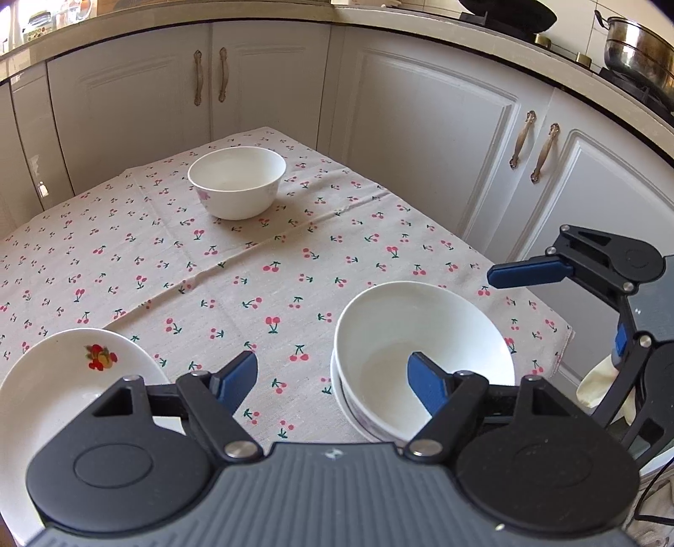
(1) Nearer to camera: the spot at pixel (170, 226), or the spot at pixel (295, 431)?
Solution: The spot at pixel (295, 431)
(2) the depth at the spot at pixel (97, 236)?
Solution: Approximately 11.7 in
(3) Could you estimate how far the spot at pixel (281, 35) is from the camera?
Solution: Approximately 24.3 in
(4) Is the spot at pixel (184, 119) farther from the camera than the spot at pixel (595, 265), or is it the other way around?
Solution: The spot at pixel (184, 119)
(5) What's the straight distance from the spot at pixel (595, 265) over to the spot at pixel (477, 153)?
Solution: Approximately 23.2 in
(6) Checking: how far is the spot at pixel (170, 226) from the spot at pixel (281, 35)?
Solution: Approximately 25.6 in
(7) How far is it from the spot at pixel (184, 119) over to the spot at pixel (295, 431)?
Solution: Approximately 28.7 in
